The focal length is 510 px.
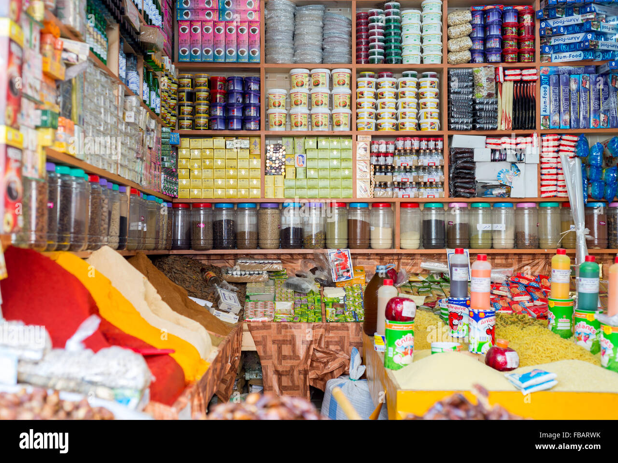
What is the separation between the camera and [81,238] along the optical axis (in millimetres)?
1777

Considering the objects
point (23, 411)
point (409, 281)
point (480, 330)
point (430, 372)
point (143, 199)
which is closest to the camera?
point (23, 411)

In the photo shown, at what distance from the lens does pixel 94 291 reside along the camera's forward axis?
160cm

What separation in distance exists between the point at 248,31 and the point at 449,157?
1.71 metres

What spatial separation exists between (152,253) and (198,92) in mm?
1291

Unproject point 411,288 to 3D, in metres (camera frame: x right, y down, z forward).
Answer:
(0.67, 0.37, 3.32)

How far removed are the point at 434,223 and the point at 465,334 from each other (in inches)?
68.7

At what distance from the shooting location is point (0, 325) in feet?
4.16

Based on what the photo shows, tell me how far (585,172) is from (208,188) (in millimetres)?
2704

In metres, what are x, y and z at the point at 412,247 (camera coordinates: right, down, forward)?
(0.73, 0.12, 3.56)

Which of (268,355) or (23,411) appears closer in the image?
(23,411)

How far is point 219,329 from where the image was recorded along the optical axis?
2300 millimetres

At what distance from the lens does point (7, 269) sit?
1355mm

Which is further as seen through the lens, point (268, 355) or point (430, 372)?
point (268, 355)

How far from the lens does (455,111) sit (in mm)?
3633

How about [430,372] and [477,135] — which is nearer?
[430,372]

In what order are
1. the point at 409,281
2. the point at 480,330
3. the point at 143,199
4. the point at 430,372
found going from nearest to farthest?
the point at 430,372 → the point at 480,330 → the point at 143,199 → the point at 409,281

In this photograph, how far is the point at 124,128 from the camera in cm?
233

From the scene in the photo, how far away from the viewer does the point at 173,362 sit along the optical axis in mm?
1472

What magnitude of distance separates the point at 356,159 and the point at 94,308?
97.5 inches

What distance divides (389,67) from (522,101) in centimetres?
100

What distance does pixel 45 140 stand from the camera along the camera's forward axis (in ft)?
4.86

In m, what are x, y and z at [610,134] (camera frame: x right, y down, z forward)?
(2.25, -0.73, 3.79)
